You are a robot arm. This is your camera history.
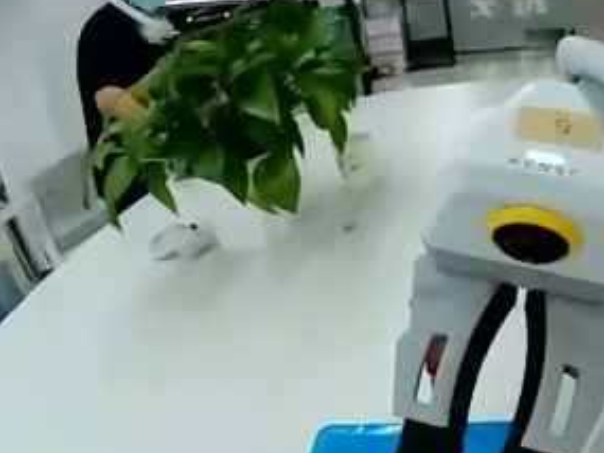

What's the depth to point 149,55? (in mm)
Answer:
1287 mm
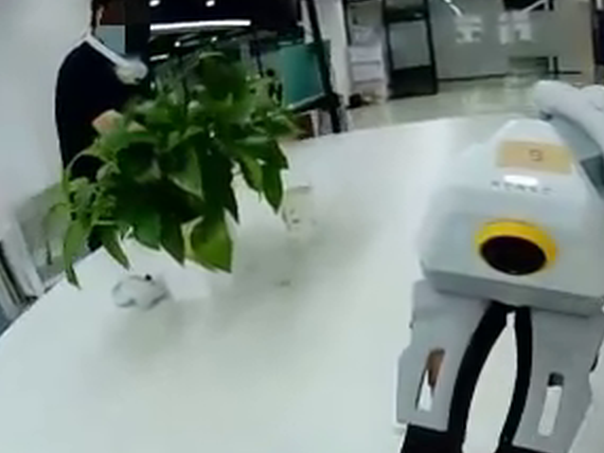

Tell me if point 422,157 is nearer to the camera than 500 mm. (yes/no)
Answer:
no
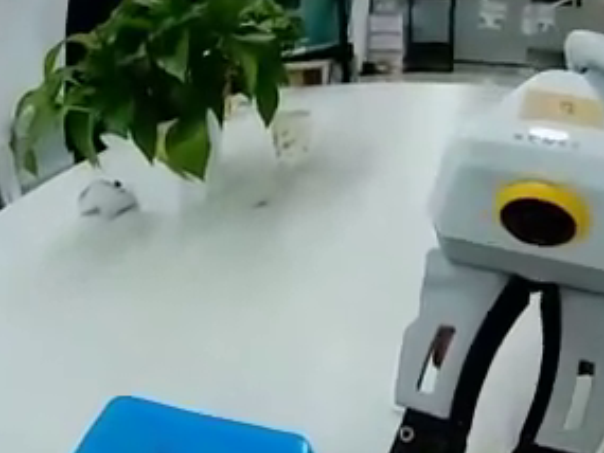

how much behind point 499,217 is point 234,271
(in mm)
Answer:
313 mm
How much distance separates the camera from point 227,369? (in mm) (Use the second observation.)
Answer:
498 mm
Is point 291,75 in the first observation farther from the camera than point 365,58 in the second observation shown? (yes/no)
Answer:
no
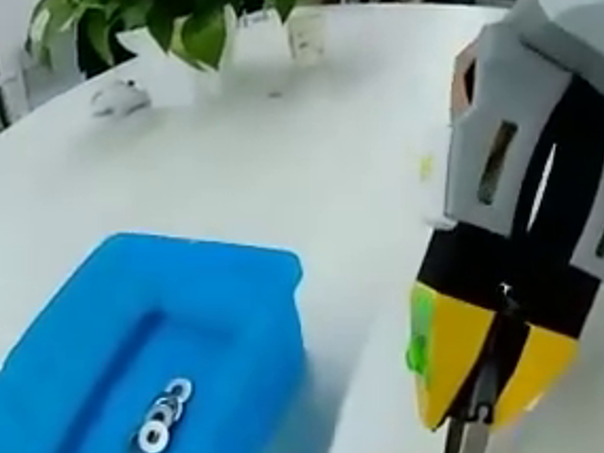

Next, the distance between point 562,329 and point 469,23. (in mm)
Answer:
1081 mm
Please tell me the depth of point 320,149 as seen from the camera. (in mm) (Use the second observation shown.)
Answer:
1557 mm
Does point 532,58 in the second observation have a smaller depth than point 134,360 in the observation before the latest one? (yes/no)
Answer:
no
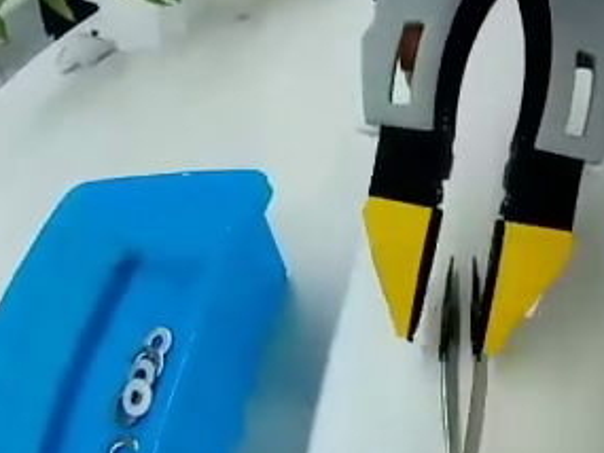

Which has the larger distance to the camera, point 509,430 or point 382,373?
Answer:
point 382,373
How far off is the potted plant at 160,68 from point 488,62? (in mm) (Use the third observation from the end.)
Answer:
6143 mm
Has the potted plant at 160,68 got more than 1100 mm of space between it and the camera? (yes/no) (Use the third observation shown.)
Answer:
no
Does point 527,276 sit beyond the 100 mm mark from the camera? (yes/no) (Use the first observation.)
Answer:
yes
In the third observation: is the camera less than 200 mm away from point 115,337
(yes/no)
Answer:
no
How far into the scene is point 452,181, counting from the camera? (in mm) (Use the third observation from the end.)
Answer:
124 mm
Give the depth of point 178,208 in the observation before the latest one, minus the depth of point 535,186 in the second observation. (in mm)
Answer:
234 mm
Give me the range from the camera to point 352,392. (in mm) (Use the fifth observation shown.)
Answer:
154 mm
